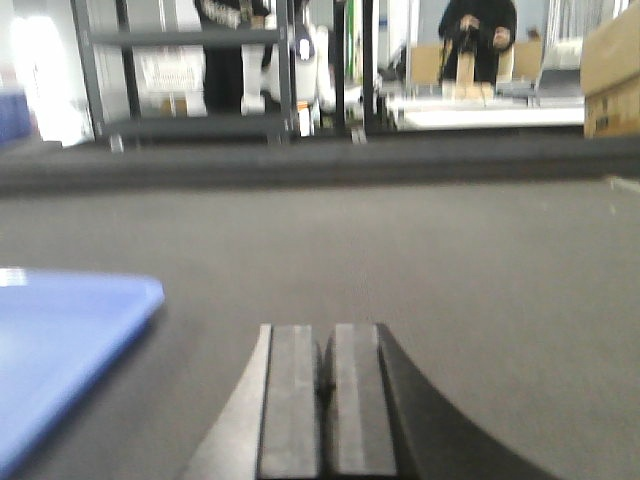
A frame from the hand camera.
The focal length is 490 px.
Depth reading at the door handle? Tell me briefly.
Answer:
The camera can't see the door handle from here.
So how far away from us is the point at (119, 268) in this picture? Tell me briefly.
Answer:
Around 62.5 centimetres.
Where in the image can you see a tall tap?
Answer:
This image doesn't seem to have a tall tap in it.
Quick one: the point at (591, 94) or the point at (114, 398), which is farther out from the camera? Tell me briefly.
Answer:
The point at (591, 94), it's more distant.
